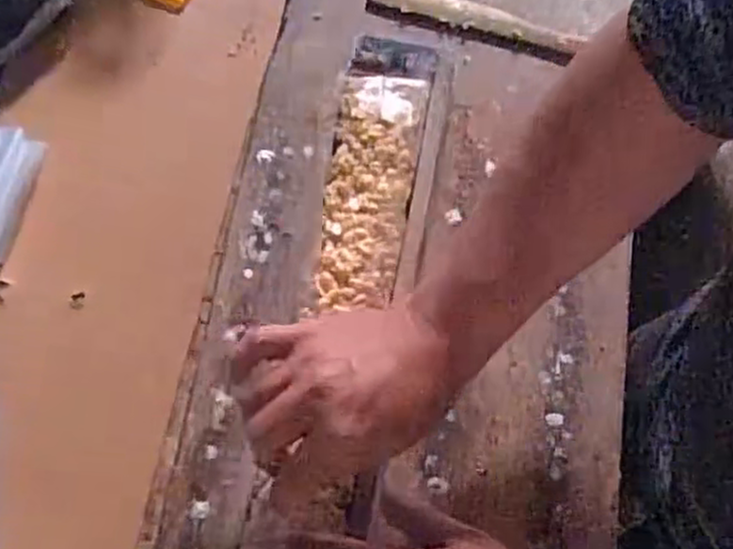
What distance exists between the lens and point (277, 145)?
0.590 meters

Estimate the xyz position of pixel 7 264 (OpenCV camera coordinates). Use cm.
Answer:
(-28.0, -0.6, 59.6)

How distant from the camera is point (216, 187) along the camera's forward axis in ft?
2.115

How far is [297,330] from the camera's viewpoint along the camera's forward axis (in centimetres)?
41.4

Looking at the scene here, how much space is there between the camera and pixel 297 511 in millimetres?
445

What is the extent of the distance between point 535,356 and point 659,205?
0.495 ft

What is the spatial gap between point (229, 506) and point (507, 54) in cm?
41.3

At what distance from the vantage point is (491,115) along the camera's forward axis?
58.8 centimetres

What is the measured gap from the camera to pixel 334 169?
1.791 ft

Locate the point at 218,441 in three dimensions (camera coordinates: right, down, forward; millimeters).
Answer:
(-101, 117, 511)

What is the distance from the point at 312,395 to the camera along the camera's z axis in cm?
38.0

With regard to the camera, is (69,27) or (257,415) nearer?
(257,415)

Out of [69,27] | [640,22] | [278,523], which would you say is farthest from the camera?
[69,27]

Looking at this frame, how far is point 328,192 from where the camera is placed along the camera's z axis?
1.756 feet

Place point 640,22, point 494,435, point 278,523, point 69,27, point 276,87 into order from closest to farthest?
point 640,22, point 278,523, point 494,435, point 276,87, point 69,27

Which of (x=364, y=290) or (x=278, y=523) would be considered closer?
(x=278, y=523)

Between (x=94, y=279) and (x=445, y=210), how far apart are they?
0.934ft

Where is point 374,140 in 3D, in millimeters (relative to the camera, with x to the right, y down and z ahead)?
(7, -96, 543)

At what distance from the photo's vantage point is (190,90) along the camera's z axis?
2.183 feet

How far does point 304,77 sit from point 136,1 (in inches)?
8.19

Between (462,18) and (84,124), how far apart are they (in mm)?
331

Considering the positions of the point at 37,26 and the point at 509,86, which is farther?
the point at 37,26

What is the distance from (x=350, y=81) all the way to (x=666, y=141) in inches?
9.72
